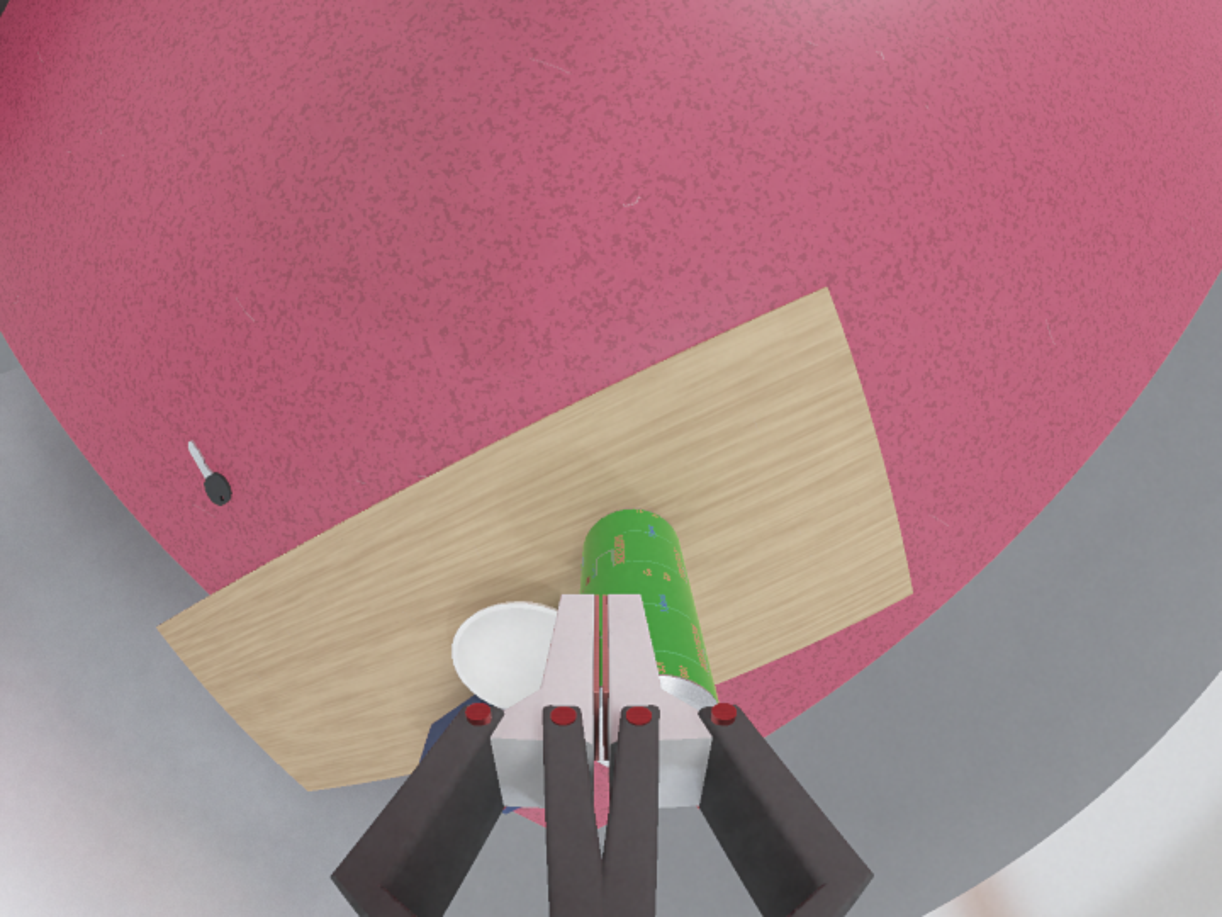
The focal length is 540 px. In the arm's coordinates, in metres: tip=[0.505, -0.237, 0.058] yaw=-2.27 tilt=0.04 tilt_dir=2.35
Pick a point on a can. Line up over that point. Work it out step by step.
Can: pixel (659, 576)
Spot straight below the gripper: (602, 439)
Offset right in the image ≈ 0.024 m
Offset up in the image ≈ -0.038 m
Image right, in the arm's axes = (cos(yaw), sin(yaw)) = (cos(-2.27), sin(-2.27)) = (-0.644, -0.765)
Image up, in the arm's axes = (-sin(yaw), cos(yaw)) = (0.765, -0.644)
Move = offset right · image right + offset up · image up = 0.024 · (-0.644, -0.765) + (-0.038) · (0.765, -0.644) = (-0.045, 0.006) m
Target = tip + move = (0.505, -0.237) + (-0.045, 0.006) = (0.460, -0.231) m
Distance to move = √((-0.045)² + 0.006²) = 0.045 m
Lined up to begin with (within 0.02 m)? 0.045 ≥ 0.02, so no
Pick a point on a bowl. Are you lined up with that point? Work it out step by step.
Bowl: pixel (504, 651)
Spot straight below the gripper: (602, 439)
Offset right in the image ≈ -0.059 m
Offset up in the image ≈ -0.136 m
Image right, in the arm's axes = (cos(yaw), sin(yaw)) = (cos(-2.27), sin(-2.27)) = (-0.644, -0.765)
Image up, in the arm's axes = (-sin(yaw), cos(yaw)) = (0.765, -0.644)
Move = offset right · image right + offset up · image up = -0.059 · (-0.644, -0.765) + (-0.136) · (0.765, -0.644) = (-0.066, 0.133) m
Target = tip + move = (0.505, -0.237) + (-0.066, 0.133) = (0.439, -0.104) m
Distance to move = √((-0.066)² + 0.133²) = 0.148 m
Lined up (within 0.02 m)? 0.148 ≥ 0.02, so no
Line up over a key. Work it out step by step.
Key: pixel (213, 479)
Spot straight below the gripper: (602, 439)
Offset right in the image ≈ -0.246 m
Offset up in the image ≈ -0.026 m
Image right, in the arm's axes = (cos(yaw), sin(yaw)) = (cos(-2.27), sin(-2.27)) = (-0.644, -0.765)
Image up, in the arm's axes = (-sin(yaw), cos(yaw)) = (0.765, -0.644)
Move = offset right · image right + offset up · image up = -0.246 · (-0.644, -0.765) + (-0.026) · (0.765, -0.644) = (0.139, 0.205) m
Target = tip + move = (0.505, -0.237) + (0.139, 0.205) = (0.644, -0.032) m
Distance to move = √(0.139² + 0.205²) = 0.248 m
Lined up to begin with (within 0.02 m)? 0.248 ≥ 0.02, so no
